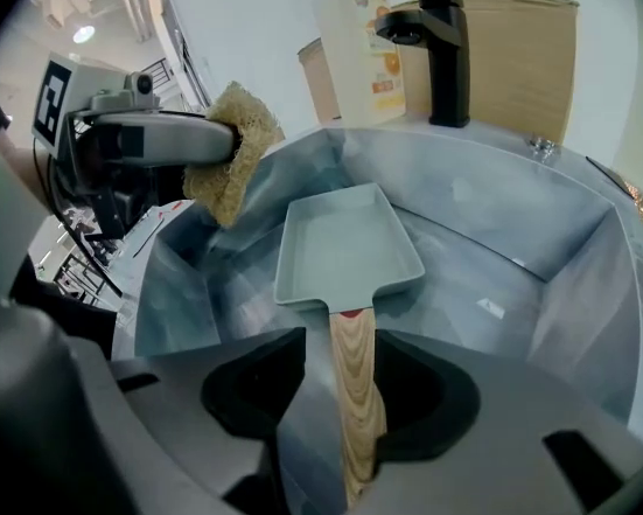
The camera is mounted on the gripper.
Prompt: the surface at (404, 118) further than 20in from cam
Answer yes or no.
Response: No.

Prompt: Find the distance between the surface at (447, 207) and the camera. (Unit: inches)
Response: 7.7in.

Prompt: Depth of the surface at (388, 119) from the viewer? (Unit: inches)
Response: 8.3in.

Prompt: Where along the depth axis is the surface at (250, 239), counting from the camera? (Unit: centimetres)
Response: 32.0cm.

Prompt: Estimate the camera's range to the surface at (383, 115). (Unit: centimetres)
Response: 20.0cm.

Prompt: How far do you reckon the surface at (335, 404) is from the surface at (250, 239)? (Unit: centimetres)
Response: 28.6cm.

